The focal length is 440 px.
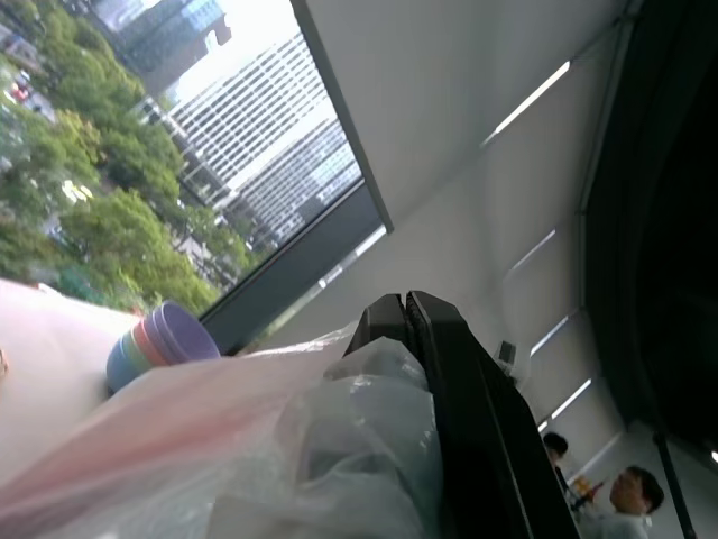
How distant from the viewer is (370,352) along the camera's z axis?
0.073 m

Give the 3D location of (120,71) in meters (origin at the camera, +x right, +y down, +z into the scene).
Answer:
(-0.544, -0.460, 1.000)

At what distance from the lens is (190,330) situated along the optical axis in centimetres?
63.1

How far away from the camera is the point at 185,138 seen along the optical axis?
46.60 inches

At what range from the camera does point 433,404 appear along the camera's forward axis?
6.5 cm

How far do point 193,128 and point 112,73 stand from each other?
0.231 metres

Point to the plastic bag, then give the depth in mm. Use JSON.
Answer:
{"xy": [338, 439], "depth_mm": 63}

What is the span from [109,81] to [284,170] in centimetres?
55.8

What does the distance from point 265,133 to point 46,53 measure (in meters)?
0.553

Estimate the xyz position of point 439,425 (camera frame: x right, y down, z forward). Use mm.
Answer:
(12, 22, 64)

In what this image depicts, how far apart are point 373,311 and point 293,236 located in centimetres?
154.4

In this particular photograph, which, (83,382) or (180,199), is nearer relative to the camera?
(83,382)

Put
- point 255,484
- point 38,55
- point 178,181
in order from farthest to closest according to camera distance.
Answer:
point 178,181
point 38,55
point 255,484

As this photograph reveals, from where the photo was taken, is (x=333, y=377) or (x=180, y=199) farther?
(x=180, y=199)

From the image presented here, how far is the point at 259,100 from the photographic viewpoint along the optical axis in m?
1.240

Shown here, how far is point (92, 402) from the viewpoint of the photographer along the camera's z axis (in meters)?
0.516

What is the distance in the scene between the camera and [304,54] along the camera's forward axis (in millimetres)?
1228

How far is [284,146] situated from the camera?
4.535 ft
